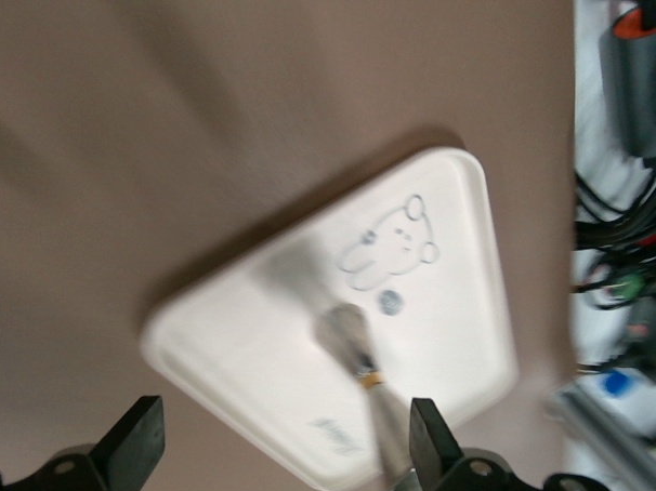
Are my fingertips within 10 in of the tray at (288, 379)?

yes

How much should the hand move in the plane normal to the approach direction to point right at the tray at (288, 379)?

left by 0.3 in, then down by 1.3 in

